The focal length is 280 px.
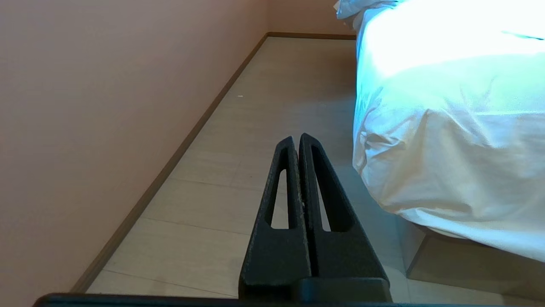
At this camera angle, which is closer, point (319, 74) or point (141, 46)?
point (141, 46)

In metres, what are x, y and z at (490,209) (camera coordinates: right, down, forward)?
(0.384, 0.094, 0.488)

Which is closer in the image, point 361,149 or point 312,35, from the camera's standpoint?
point 361,149

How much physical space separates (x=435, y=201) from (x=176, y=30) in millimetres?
1076

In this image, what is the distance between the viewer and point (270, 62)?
6.904ft

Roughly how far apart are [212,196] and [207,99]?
2.025ft

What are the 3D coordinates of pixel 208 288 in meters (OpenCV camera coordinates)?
(-0.181, 0.365, 0.762)

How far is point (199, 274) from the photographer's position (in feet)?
2.608

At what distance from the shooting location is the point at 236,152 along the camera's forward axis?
1.237 m

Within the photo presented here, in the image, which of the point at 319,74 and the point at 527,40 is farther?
the point at 319,74

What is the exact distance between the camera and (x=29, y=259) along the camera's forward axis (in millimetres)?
604

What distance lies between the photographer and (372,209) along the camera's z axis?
0.973m

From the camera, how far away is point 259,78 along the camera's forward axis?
187.7 centimetres

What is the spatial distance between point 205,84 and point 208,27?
0.900ft

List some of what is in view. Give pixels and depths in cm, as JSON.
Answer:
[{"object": "low white-sheeted bed", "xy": [446, 259], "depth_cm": 68.3}]

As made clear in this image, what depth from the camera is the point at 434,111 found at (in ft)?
1.444

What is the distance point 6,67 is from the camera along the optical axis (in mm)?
528

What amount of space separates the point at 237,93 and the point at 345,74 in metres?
0.781
